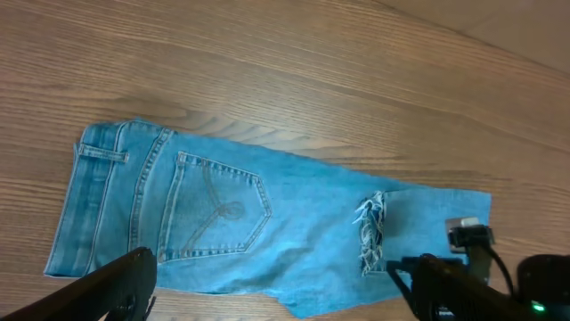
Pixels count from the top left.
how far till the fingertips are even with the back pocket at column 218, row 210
10.7 inches.

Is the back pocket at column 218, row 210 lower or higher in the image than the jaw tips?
Higher.

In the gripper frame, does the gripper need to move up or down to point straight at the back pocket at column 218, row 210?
Down.

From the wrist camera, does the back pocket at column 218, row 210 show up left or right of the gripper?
Left.

